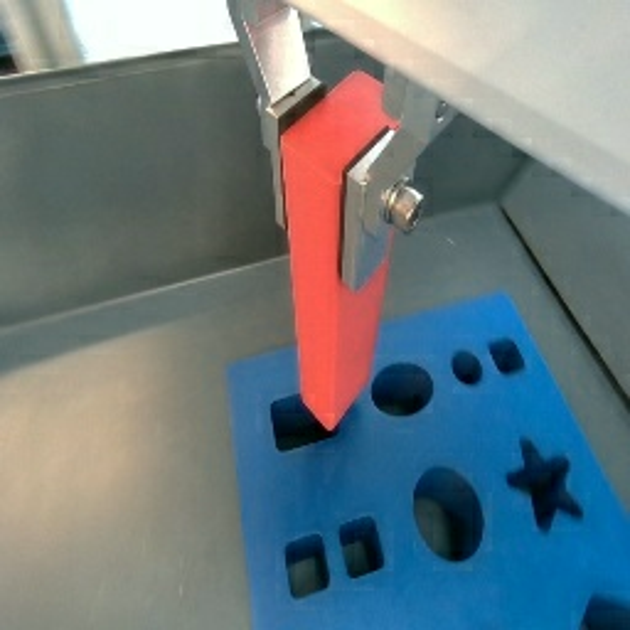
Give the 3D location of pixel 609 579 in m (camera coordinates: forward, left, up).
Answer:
(0.219, -0.173, -0.114)

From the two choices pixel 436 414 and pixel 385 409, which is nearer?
pixel 436 414

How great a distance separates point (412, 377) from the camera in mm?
291

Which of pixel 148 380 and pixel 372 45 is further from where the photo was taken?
pixel 148 380

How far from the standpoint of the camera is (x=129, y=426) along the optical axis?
0.309 meters

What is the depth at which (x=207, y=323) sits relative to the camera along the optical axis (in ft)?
1.169

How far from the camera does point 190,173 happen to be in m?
0.328

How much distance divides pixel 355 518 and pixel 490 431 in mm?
104

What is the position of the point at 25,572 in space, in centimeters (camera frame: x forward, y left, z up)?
(26.0, 19.3, -13.2)

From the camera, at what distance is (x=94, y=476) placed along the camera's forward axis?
0.953 feet

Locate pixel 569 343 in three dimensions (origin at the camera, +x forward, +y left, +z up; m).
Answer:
(0.353, -0.243, -0.020)

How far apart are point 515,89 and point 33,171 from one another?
34.0 centimetres

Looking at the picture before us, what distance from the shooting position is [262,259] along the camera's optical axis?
1.284 ft

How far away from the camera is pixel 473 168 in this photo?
0.407 metres

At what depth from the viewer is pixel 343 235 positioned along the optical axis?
132mm

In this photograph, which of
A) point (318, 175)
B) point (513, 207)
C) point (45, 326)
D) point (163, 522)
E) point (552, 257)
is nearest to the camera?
point (318, 175)

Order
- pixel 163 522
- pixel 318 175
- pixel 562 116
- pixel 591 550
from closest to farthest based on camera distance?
pixel 562 116 → pixel 318 175 → pixel 591 550 → pixel 163 522

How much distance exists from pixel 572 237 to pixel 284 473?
32.4 cm

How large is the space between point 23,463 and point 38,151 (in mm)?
180

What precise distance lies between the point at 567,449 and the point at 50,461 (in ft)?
1.231

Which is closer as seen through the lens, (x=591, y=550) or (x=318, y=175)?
(x=318, y=175)

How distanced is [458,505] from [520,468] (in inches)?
1.72

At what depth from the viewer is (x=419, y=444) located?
0.254 m
